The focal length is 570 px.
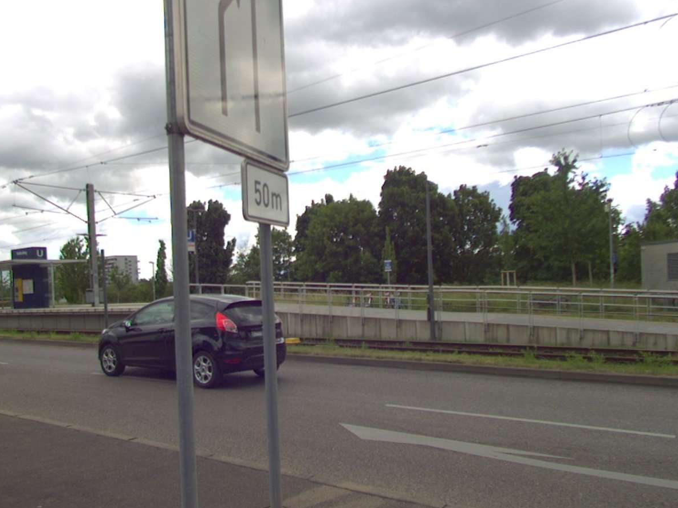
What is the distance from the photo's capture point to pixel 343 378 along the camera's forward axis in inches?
376

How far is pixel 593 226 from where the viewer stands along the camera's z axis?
98.3ft

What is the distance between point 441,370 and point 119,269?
1688 inches

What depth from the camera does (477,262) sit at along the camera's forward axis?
162ft

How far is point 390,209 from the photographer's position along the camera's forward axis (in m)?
44.9

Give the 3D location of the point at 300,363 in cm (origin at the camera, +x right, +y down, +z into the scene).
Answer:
(-56, 157, 833)

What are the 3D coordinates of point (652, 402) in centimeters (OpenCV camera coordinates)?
(384, 181, 769)

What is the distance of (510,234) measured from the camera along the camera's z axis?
36855 millimetres

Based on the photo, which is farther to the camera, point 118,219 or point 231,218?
point 231,218

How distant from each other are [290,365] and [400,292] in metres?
10.5

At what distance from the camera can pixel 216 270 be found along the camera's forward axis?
5530 cm

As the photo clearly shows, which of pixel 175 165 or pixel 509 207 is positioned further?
pixel 509 207

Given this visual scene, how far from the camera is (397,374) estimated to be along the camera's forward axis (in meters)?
10.1

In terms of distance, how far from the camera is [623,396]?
26.7 feet

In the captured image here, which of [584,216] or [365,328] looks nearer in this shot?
[365,328]

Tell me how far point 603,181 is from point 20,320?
102ft

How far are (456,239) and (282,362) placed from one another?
3970 centimetres

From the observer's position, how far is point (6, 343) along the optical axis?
57.4 feet

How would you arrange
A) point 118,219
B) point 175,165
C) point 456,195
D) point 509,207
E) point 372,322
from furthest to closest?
point 456,195 → point 509,207 → point 118,219 → point 372,322 → point 175,165

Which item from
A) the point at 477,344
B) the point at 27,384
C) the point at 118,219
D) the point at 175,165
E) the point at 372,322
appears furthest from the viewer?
the point at 118,219

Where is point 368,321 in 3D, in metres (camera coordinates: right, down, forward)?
(0.92, 2.14, 18.86)

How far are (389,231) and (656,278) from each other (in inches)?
587

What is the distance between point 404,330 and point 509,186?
31.2 metres
